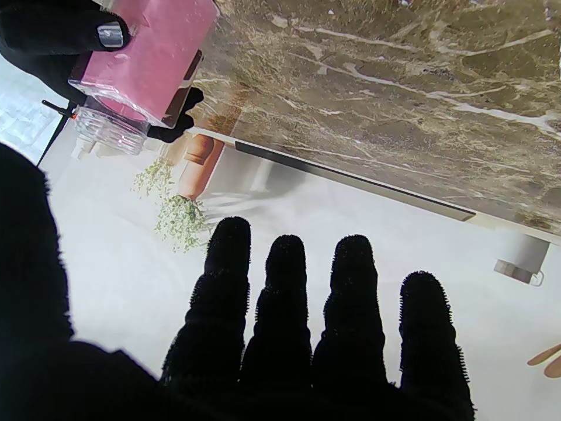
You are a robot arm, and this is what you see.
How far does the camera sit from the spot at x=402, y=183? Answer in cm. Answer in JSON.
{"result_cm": 46.6}
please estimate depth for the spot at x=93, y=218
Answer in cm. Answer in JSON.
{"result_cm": 86.2}
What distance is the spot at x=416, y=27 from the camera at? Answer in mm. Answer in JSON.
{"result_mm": 194}
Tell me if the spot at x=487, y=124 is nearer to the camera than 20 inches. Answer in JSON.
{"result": true}
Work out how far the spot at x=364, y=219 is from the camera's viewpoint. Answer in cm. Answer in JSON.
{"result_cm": 59.4}
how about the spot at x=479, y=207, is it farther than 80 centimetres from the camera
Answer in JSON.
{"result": false}
